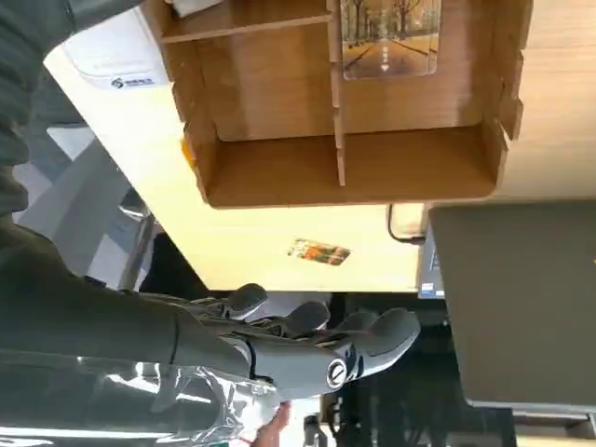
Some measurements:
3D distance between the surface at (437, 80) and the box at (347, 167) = 8.4 cm
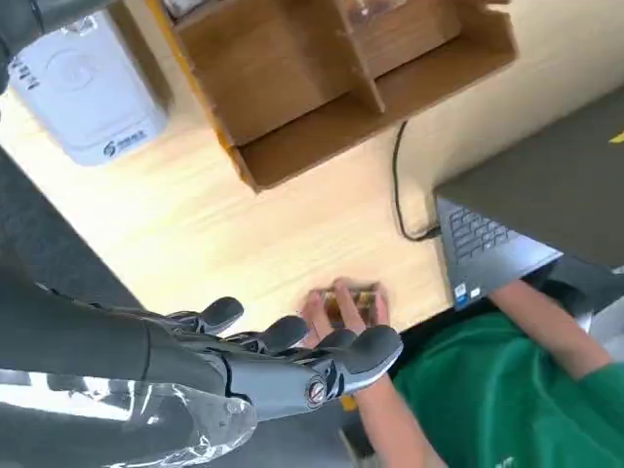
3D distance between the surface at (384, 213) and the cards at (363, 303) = 15.5 cm
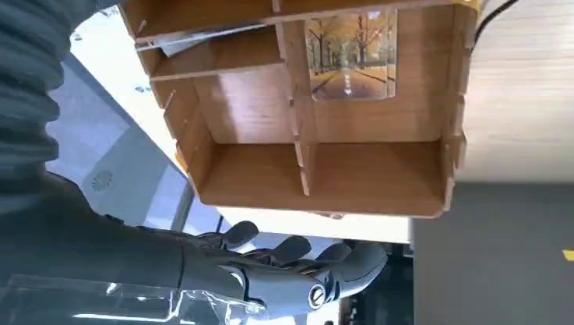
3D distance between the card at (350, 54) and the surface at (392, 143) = 7.8 cm
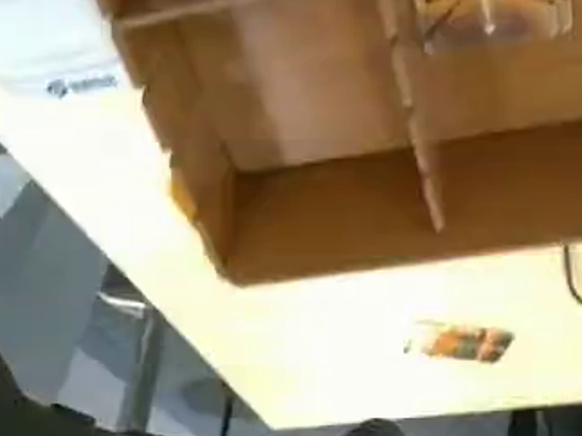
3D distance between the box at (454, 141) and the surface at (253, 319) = 30.2 cm
